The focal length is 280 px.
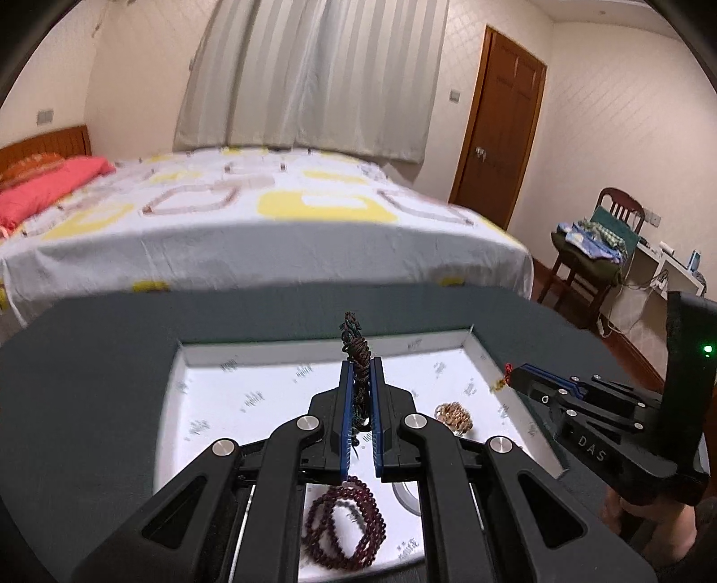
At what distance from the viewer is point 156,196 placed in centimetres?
51.2

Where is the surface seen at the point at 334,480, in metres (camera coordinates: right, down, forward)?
(-0.008, 0.051, 0.065)

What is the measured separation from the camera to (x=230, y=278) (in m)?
0.41

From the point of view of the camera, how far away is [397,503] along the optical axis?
167 millimetres

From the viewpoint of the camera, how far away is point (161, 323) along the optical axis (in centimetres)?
29.7

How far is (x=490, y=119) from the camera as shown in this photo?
1691mm

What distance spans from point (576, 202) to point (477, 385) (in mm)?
2352

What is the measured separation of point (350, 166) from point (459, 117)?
1.21m

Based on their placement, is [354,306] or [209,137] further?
[209,137]

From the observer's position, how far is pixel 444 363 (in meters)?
0.30

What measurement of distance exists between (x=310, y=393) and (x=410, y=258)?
327mm

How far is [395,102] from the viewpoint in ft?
4.80

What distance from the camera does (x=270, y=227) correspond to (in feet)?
1.34

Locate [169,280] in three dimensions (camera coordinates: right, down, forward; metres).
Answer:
(-0.316, -0.032, 0.371)

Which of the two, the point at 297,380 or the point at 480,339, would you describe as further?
the point at 480,339

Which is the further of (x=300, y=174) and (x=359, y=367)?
(x=300, y=174)

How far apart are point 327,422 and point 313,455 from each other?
0.01m

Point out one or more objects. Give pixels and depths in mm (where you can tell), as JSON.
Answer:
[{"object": "shallow white tray", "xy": [251, 350], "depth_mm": 249}, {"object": "dark braided cord", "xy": [355, 345]}]
